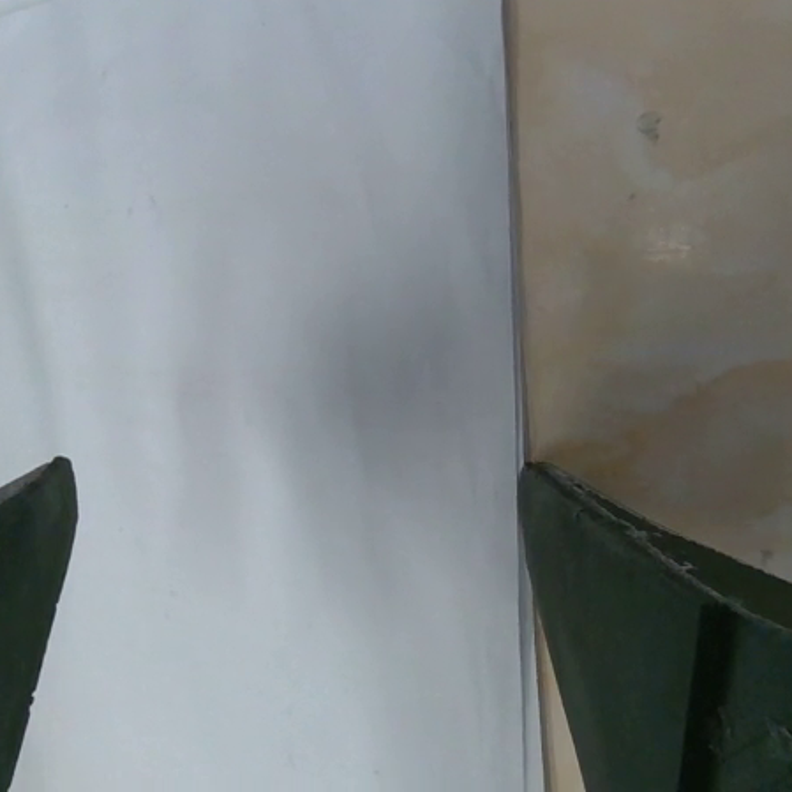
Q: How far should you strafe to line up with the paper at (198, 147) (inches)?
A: left 1.0 in
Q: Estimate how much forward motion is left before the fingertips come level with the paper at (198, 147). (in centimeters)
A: about 7.9 cm
